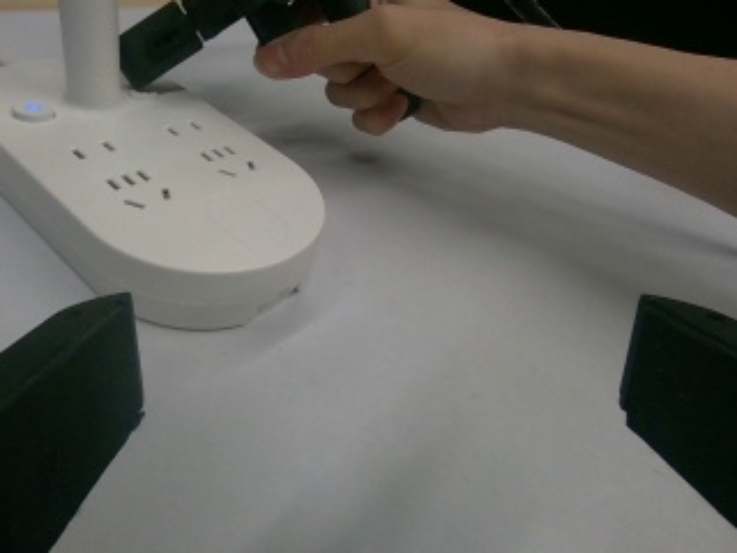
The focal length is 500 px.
pixel 210,270 depth from viewpoint (inches)	6.5
pixel 242,461 observed depth (inches)	6.0
pixel 470,123 minus pixel 217,296 depth (inches)	4.3
pixel 728,254 depth beyond pixel 348,450 (inches)	7.7
estimated 3D distance, pixel 210,270 to pixel 217,296 (inches)	0.4
distance camera to pixel 160,383 (inches)	6.4
